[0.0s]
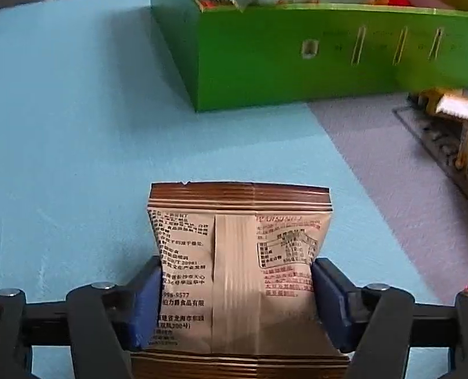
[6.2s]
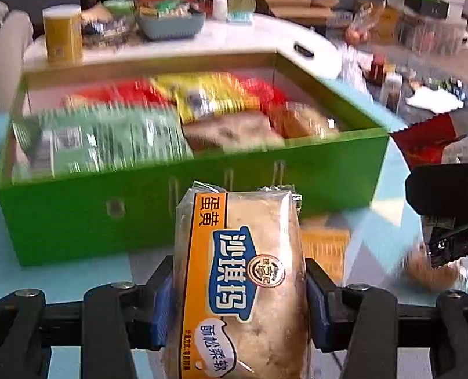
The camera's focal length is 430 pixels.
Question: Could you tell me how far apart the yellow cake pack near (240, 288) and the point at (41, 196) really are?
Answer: The yellow cake pack near (240, 288) and the point at (41, 196) are 6.6 in apart.

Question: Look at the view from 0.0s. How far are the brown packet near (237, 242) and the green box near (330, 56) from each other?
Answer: Between the brown packet near (237, 242) and the green box near (330, 56), the distance is 6.9 in.

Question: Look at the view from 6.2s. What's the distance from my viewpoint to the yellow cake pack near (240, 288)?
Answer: From the look of it, the yellow cake pack near (240, 288) is 4.9 in from the camera.

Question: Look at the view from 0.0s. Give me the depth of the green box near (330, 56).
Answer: Relative to the camera, the green box near (330, 56) sits at a depth of 10.7 in.

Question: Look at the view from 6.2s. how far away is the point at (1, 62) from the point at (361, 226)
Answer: A straight line from the point at (361, 226) to the point at (1, 62) would be 28.1 in long.

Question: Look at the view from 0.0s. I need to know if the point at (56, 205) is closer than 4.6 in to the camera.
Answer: no

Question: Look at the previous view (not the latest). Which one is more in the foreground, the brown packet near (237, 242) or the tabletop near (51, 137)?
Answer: Between the tabletop near (51, 137) and the brown packet near (237, 242), the nearer to the camera turns out to be the brown packet.

